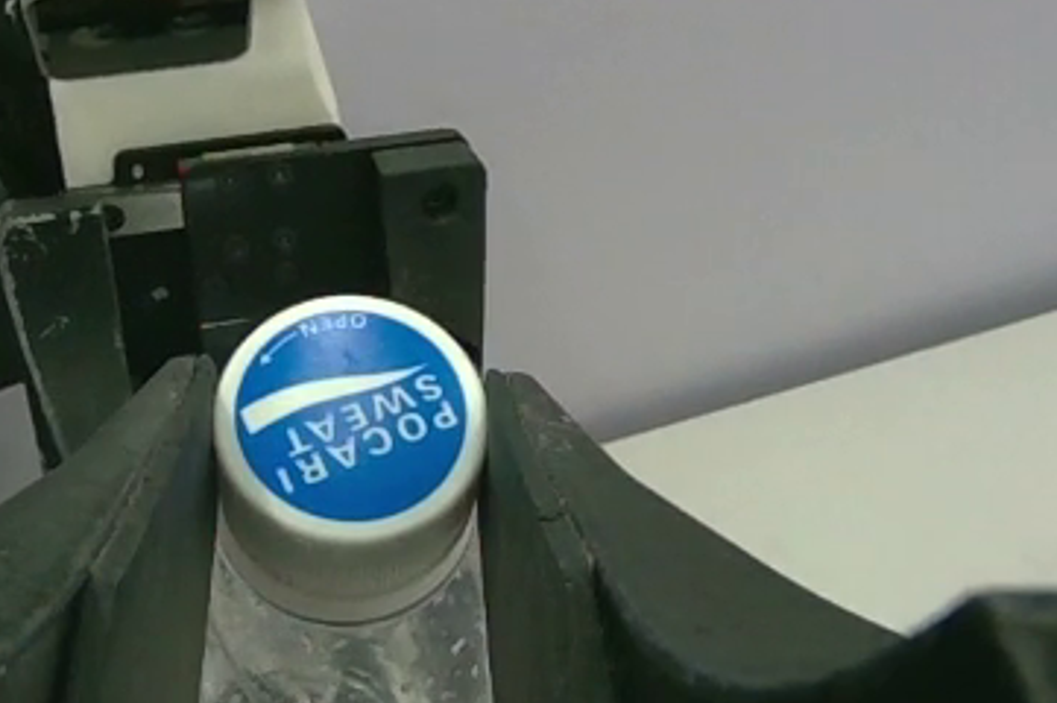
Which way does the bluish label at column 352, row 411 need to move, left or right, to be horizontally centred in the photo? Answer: Right.
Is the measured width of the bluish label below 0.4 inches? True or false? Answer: False.
